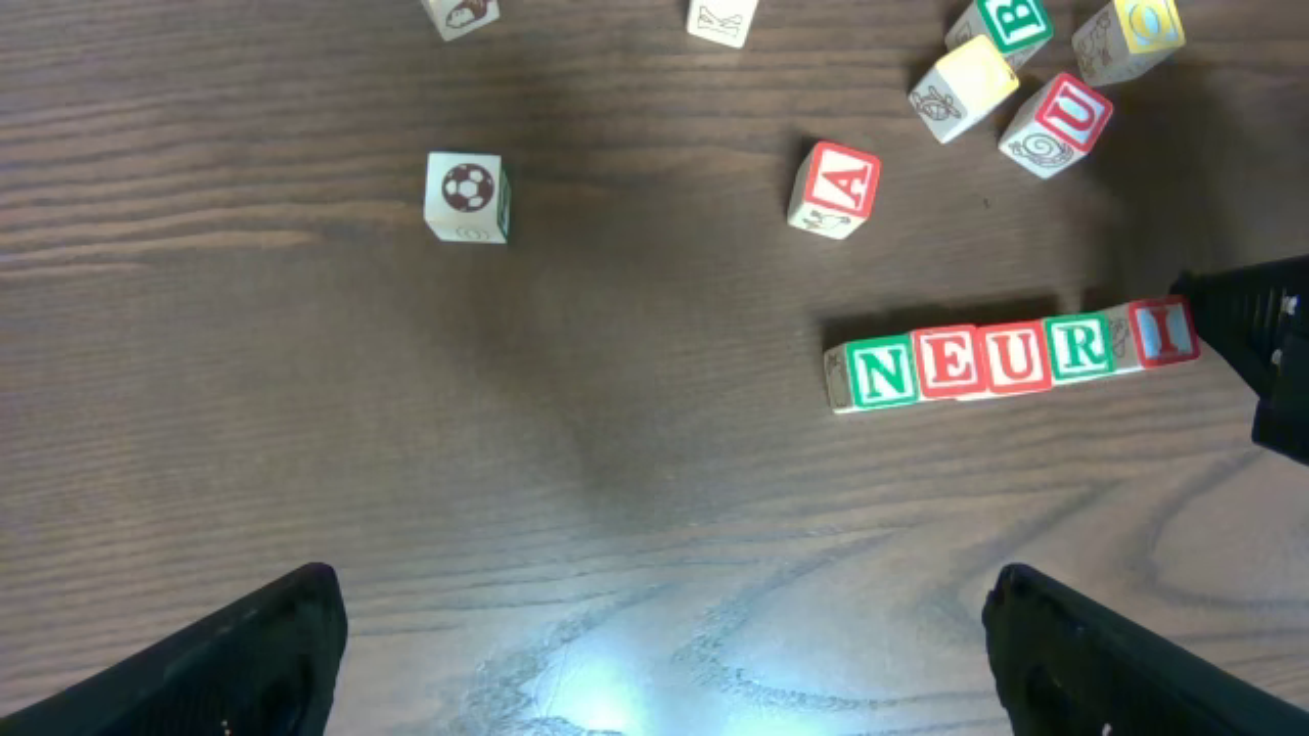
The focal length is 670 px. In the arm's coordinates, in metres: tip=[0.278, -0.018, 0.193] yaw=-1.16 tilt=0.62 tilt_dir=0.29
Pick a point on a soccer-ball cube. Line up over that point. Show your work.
Soccer-ball cube: pixel (467, 195)
Where the gripper would land: (618, 514)
Gap right in the image: about -0.066 m
Gap up in the image: about 0.132 m
Image right, in the arm's axes = (cos(yaw), sin(yaw)) = (cos(-1.16), sin(-1.16)) = (0.399, -0.917)
Image up, in the arm's axes = (-sin(yaw), cos(yaw)) = (0.917, 0.399)
Move = gap right * image right + gap up * image up = -0.066 * (0.399, -0.917) + 0.132 * (0.917, 0.399) = (0.095, 0.113) m
New position = tip + move = (0.278, -0.018) + (0.095, 0.113) = (0.373, 0.095) m
Length of the move = sqrt(0.095^2 + 0.113^2) = 0.148 m
Already lined up (within 0.02 m)? 0.148 >= 0.02, so no
